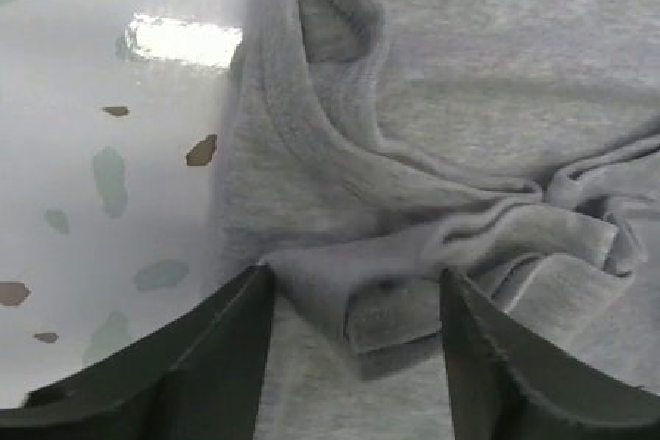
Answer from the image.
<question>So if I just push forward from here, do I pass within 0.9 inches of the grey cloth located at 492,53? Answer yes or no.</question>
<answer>no</answer>
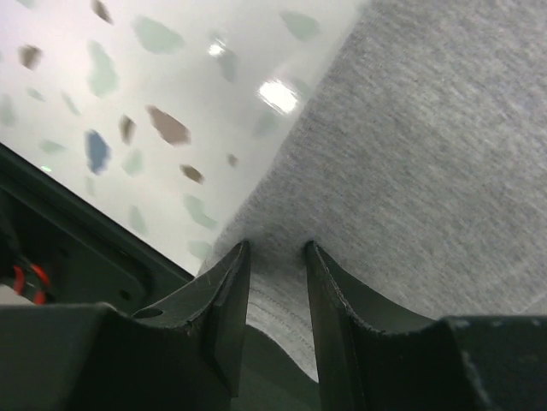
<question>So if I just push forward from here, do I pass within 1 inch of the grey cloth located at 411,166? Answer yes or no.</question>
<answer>no</answer>
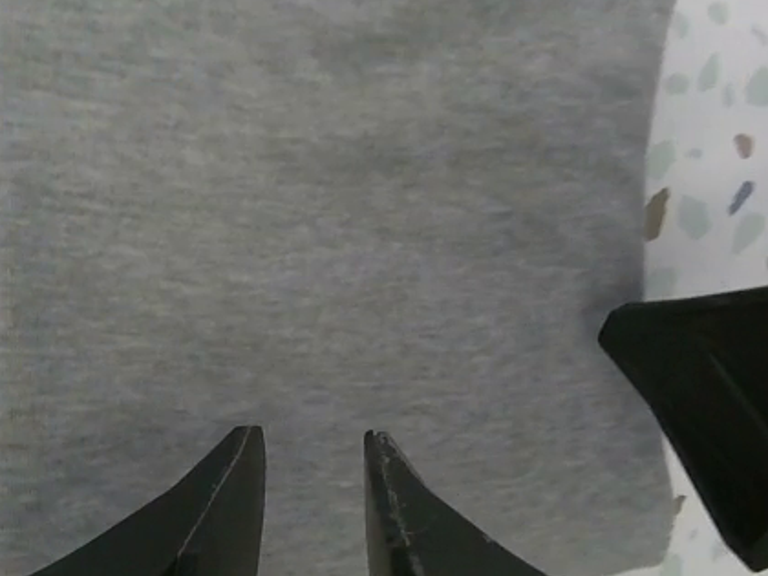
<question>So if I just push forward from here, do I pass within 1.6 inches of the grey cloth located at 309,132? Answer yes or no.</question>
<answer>yes</answer>
